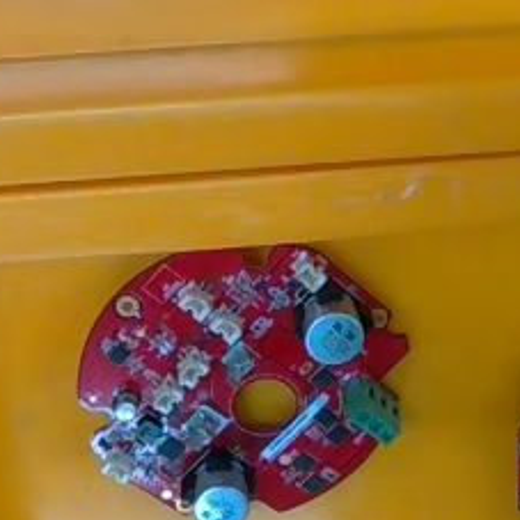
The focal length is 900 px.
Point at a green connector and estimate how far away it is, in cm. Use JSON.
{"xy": [376, 411], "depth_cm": 26.2}
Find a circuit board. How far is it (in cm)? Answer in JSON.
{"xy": [166, 369], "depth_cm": 25.7}
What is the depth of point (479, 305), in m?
0.265
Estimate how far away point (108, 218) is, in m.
0.187
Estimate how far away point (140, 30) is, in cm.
23.4
